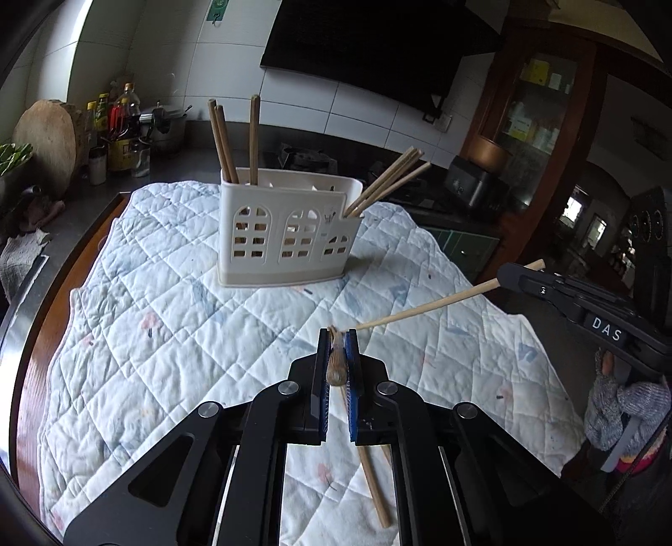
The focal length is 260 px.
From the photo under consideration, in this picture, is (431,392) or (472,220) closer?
(431,392)

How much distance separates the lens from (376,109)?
3.502ft

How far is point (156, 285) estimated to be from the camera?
0.283m

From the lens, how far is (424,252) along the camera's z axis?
570 millimetres

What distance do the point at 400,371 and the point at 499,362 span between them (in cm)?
19.1

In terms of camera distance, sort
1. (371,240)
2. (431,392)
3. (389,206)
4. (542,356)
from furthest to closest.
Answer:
(389,206), (371,240), (542,356), (431,392)

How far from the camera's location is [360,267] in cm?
44.9

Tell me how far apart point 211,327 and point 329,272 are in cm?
19.2

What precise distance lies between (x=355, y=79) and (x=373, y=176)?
1.513ft

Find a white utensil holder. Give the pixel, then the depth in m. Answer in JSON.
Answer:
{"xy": [289, 234], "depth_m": 0.311}

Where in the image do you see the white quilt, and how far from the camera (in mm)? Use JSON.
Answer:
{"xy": [168, 335], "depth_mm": 237}

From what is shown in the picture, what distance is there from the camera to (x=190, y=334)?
0.250 metres

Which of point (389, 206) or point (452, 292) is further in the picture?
point (389, 206)

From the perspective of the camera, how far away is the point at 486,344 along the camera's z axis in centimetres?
37.0

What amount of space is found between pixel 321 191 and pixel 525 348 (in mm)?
421

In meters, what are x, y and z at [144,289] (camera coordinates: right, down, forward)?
(-0.256, 0.024, 0.271)

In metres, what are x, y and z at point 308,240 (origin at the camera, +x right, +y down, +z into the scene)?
(-0.040, -0.040, 0.330)

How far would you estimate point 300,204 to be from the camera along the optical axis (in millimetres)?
289

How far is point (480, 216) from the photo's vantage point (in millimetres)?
1083

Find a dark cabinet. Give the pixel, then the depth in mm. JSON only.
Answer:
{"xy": [536, 125], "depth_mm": 903}
